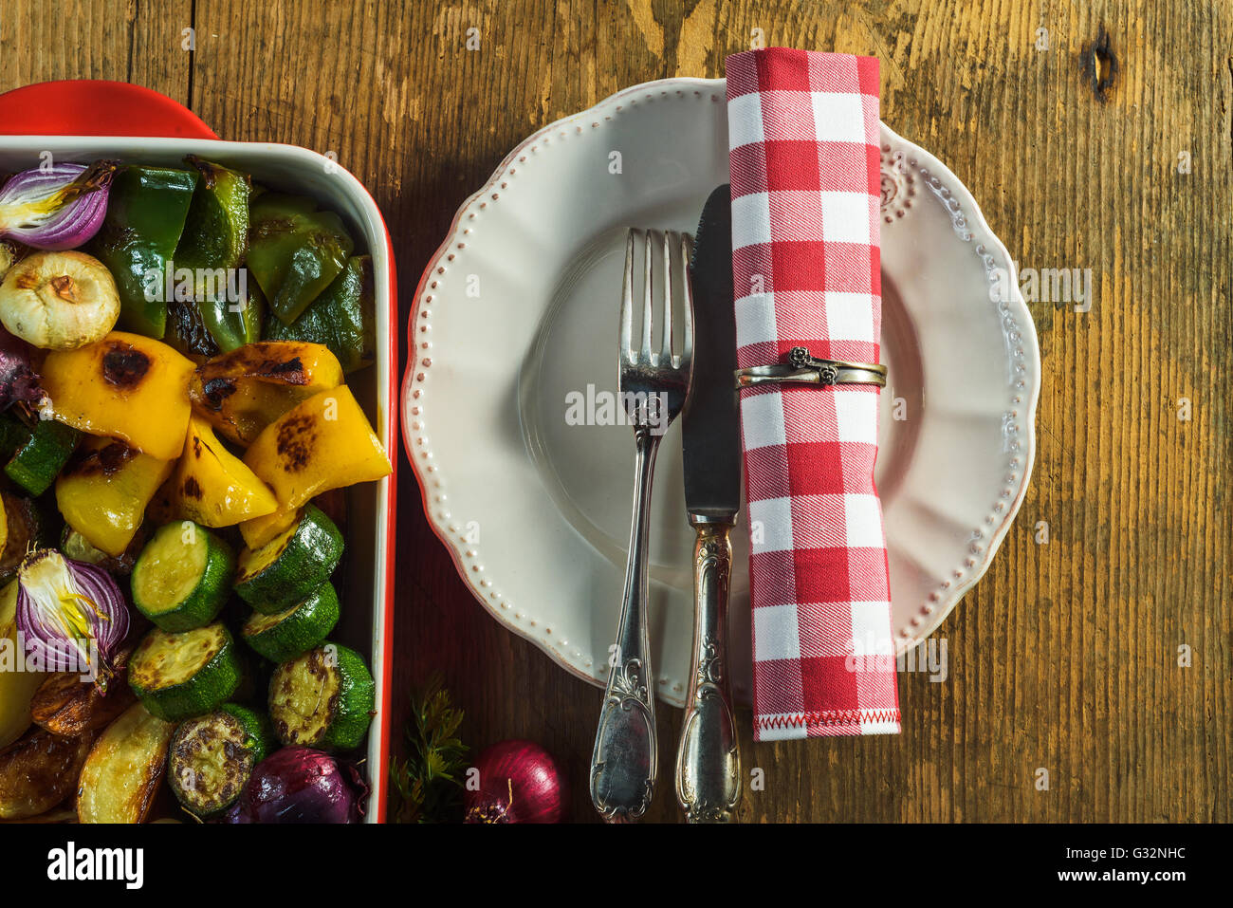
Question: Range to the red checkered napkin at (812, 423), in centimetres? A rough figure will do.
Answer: 38 centimetres

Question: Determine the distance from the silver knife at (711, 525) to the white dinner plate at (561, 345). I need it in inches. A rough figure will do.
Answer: 4 inches

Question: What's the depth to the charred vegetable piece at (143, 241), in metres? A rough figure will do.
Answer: 0.37 metres

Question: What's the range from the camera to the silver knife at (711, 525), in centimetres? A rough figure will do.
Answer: 41 centimetres

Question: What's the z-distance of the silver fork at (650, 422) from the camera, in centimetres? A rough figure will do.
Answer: 41 centimetres

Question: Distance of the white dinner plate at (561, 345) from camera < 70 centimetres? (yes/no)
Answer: yes

